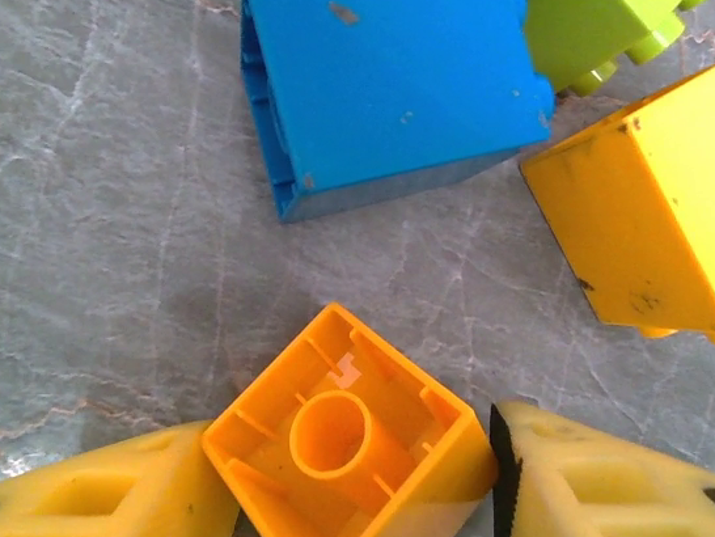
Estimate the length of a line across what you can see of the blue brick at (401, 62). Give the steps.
Real span ~ 4.8 cm
Opposite edges: (249, 99), (522, 34)
Span in the image = sqrt((522 - 249)**2 + (99 - 34)**2) = 281 px
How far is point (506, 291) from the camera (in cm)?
10.5
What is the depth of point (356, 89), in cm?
6.9
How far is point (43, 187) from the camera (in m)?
0.089
